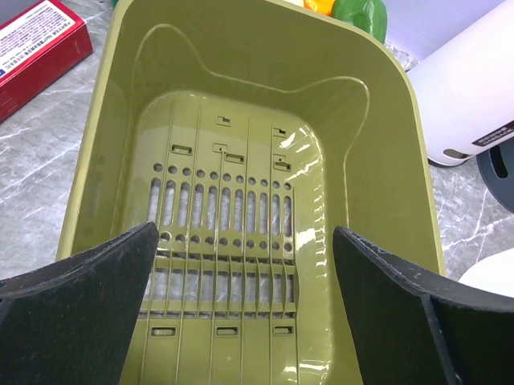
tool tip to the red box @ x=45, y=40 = 0.326m.
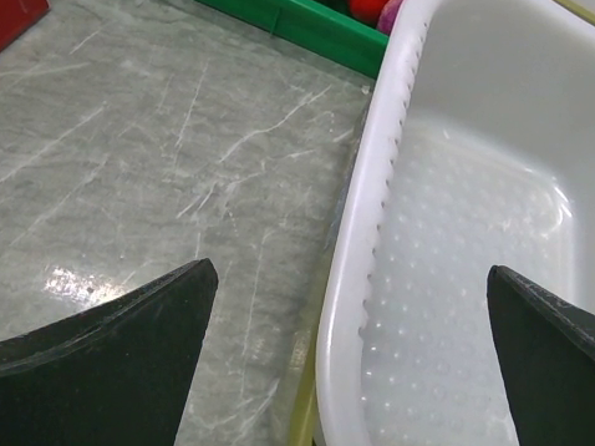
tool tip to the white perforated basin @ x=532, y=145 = 0.338m.
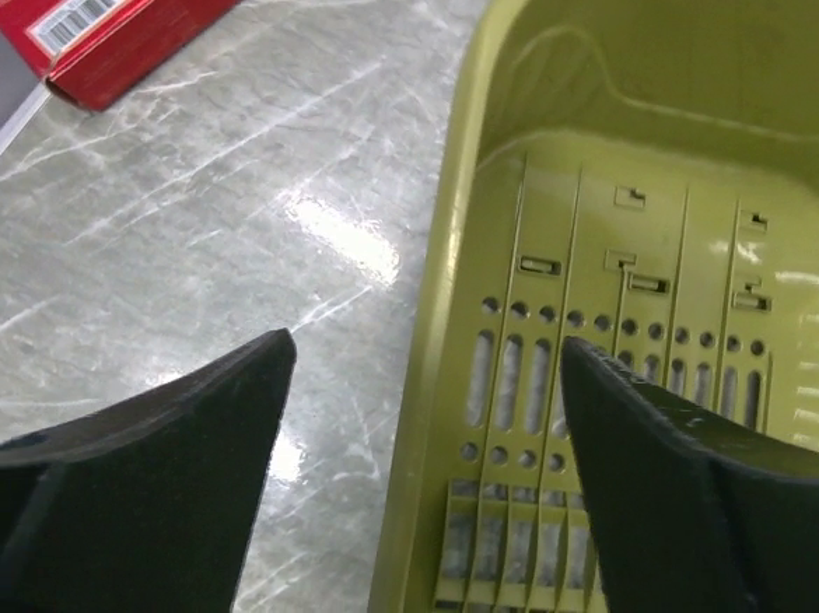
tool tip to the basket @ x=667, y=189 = 0.223m.
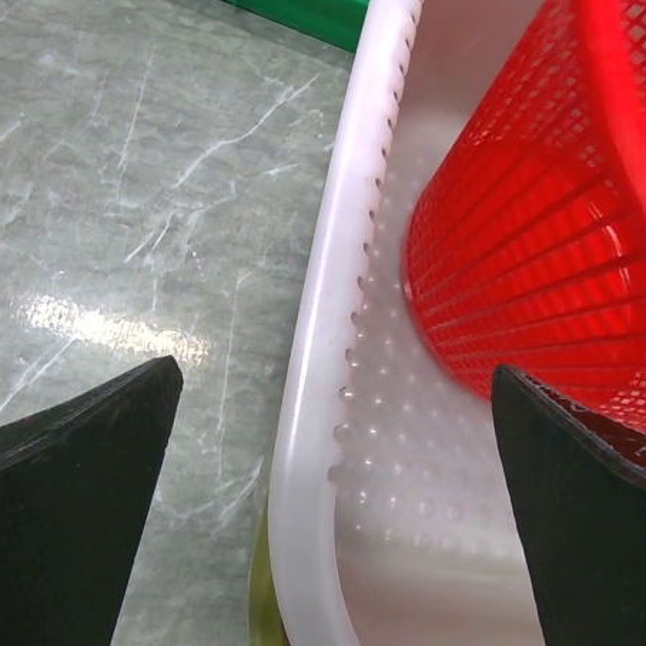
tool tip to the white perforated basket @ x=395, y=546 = 0.205m.
